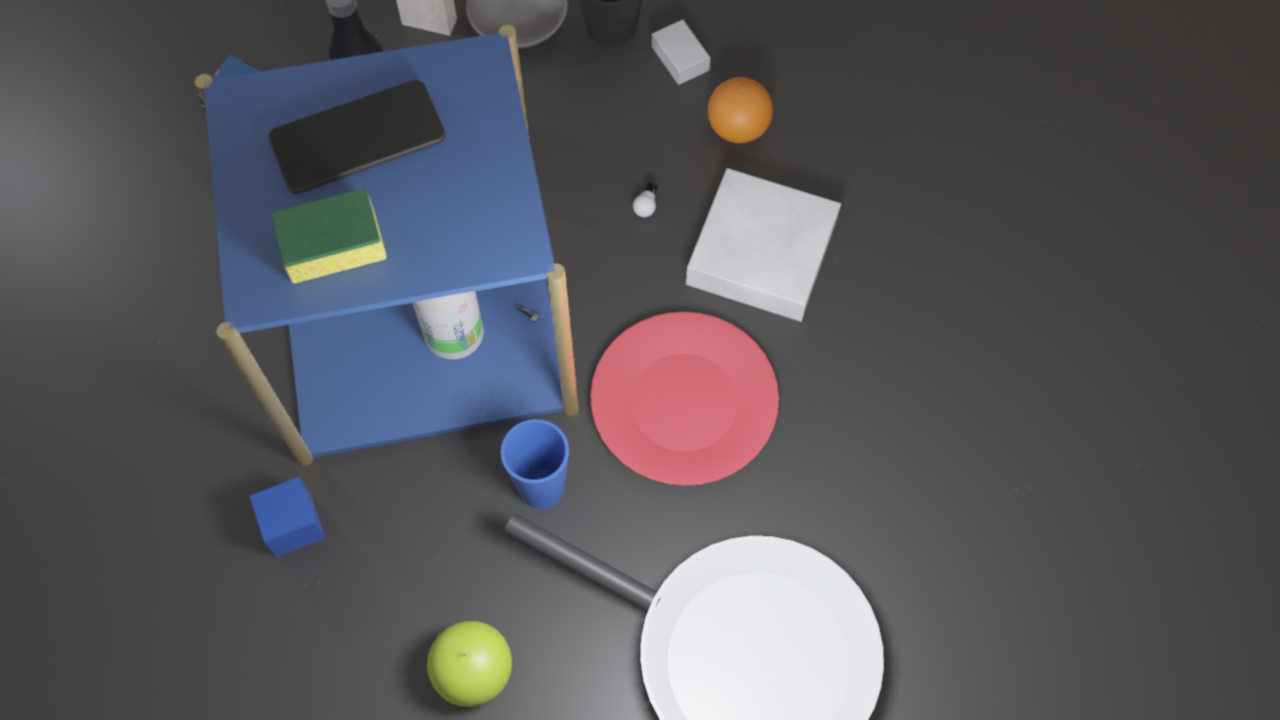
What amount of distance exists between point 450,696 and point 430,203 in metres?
0.477

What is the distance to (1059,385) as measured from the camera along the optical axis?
1.553 m

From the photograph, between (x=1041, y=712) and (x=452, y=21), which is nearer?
(x=1041, y=712)

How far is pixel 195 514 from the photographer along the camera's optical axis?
148.9 cm

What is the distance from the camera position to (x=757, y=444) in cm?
150.3

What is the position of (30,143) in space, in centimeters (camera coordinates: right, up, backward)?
(-73.4, 26.1, -168.1)

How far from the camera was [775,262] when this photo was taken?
5.146 ft

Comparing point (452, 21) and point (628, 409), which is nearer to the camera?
point (628, 409)

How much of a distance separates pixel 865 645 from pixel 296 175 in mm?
719

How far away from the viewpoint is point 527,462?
1482 mm

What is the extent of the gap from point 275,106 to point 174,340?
38.1 cm

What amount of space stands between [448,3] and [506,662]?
2.676 ft

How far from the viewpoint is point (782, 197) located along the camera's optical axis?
5.261 feet

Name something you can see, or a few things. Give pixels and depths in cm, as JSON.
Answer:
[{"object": "pan", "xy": [745, 631], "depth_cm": 143.4}, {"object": "cup", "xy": [536, 461], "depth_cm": 148.9}]

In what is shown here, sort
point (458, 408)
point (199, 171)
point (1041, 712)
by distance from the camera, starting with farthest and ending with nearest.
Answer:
point (199, 171), point (458, 408), point (1041, 712)

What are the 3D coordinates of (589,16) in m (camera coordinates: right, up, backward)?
(-0.061, 0.417, -1.693)

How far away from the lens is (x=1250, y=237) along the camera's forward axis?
1632mm

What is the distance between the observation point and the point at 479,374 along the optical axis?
1.547 m
